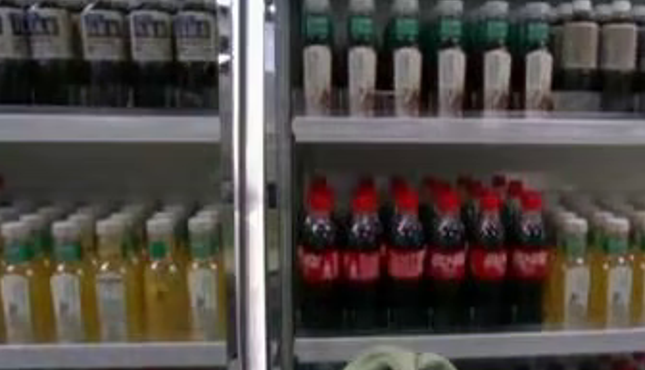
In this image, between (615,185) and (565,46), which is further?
(615,185)

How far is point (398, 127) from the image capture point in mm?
1029

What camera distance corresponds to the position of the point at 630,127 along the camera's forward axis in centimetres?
101.7

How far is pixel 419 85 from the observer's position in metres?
1.058

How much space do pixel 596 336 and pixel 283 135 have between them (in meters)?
0.608

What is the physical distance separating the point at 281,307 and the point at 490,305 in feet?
1.145

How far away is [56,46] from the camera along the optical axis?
1.074 m

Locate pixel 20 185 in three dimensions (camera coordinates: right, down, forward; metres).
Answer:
(-0.607, 0.005, 1.368)

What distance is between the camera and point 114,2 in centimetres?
108.6

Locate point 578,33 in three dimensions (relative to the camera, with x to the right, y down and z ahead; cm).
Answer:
(43.0, -25.4, 105.5)

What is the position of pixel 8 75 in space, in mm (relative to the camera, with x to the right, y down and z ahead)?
(-486, -167, 1077)

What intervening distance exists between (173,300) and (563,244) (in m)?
0.653

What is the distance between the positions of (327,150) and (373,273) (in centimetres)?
36.8

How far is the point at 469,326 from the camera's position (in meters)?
1.039

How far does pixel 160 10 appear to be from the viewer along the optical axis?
108.1 cm

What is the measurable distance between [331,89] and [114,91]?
344mm

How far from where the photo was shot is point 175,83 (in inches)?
42.87

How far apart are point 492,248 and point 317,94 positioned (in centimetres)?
38.0

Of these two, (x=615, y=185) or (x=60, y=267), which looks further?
(x=615, y=185)

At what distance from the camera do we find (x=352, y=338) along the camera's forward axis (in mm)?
1012
